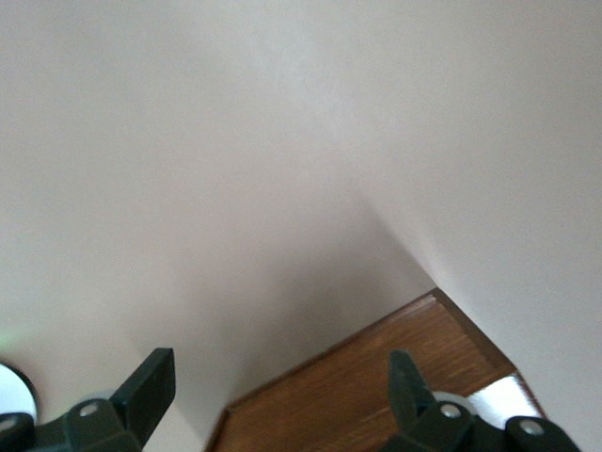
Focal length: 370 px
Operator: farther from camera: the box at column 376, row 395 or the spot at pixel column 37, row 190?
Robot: the spot at pixel column 37, row 190
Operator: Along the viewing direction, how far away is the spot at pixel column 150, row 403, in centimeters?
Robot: 12.9 cm
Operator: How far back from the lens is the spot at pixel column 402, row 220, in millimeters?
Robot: 467 mm
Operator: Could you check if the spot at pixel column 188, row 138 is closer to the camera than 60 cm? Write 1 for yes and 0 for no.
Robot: 1
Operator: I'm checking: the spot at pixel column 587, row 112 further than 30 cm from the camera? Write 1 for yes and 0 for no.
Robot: 1
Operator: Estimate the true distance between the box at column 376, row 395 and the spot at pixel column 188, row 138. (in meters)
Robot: 0.374 m
